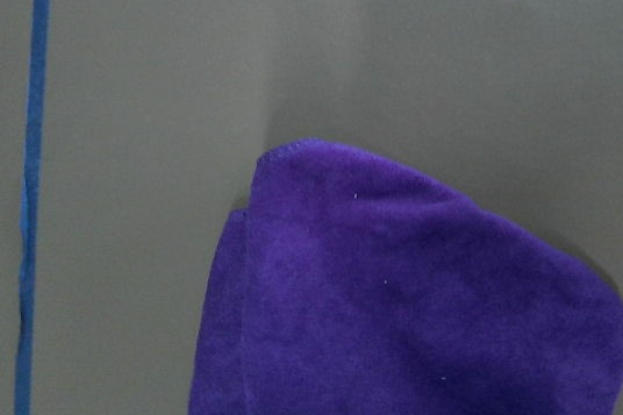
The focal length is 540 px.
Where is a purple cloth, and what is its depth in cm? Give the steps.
Position in the image: (373, 300)
Edges: (209, 281), (602, 281)
Apparent size = 602 - 209 = 393 px
Real size ≈ 18.6 cm
Distance from the camera = focal length * real size / apparent size = 540 * 18.6 / 393 = 25.6 cm
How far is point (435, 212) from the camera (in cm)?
24.7
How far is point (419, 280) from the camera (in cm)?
25.1
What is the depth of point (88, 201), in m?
0.289
